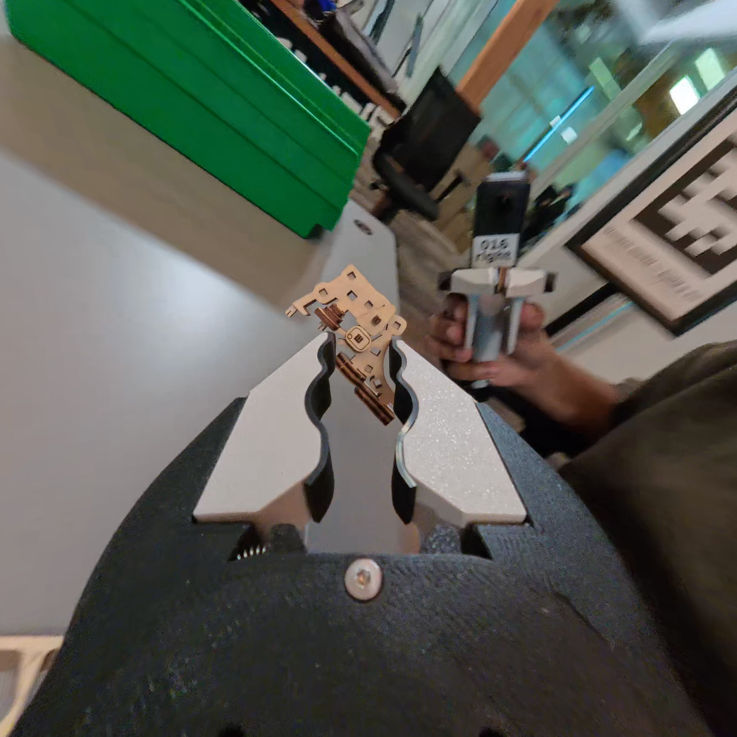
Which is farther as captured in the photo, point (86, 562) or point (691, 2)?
point (691, 2)

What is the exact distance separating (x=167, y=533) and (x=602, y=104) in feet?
22.227

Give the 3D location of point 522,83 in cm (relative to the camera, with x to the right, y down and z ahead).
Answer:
(241.0, -445.7, 483.6)

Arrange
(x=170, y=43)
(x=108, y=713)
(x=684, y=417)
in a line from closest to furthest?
1. (x=108, y=713)
2. (x=170, y=43)
3. (x=684, y=417)

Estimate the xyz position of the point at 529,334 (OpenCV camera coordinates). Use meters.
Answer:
(0.143, -0.030, 0.274)

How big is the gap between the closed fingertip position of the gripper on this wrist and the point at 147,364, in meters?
0.117

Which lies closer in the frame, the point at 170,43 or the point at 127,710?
the point at 127,710

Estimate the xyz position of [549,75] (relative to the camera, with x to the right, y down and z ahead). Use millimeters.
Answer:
(2752, -4462, 4701)

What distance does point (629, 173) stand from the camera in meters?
2.262

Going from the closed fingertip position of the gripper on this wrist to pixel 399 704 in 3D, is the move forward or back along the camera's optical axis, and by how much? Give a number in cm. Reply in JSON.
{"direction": "back", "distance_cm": 11.4}

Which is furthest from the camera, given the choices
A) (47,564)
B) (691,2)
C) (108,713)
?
(691,2)

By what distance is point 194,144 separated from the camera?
11.22 inches

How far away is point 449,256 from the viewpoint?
12.569 feet

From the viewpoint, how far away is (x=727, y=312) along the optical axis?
76.63 inches

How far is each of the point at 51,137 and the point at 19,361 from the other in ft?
0.608

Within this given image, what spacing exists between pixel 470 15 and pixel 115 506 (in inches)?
277.22

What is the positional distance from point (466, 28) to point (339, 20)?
17.626 ft

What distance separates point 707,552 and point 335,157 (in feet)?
1.312

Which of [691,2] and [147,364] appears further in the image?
[691,2]

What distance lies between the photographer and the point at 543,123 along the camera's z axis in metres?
4.975

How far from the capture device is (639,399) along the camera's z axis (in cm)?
33.8

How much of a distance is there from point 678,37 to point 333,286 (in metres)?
4.307

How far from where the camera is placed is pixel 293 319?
0.253 metres

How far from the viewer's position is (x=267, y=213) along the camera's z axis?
32.7 cm

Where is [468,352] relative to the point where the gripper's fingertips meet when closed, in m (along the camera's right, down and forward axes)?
(0.088, 0.001, 0.120)

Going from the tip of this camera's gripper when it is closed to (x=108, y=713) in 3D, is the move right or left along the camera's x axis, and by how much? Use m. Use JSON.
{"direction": "left", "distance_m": 0.032}

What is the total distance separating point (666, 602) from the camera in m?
0.196
